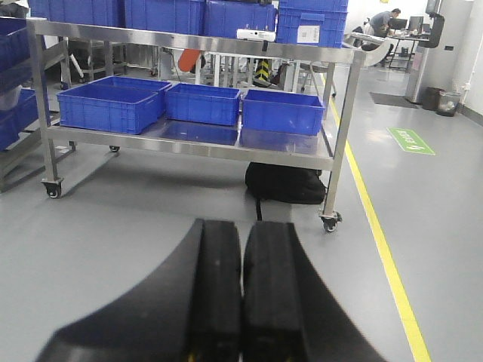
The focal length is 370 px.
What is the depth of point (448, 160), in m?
3.036
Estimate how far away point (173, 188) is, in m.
2.149
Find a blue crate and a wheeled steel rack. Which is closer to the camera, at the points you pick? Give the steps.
Blue crate: at (190, 102), depth ≈ 208.3 cm
Wheeled steel rack: at (327, 160), depth ≈ 169.7 cm
Depths: 169.7 < 208.3
Closer to the camera: wheeled steel rack
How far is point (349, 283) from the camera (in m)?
1.507
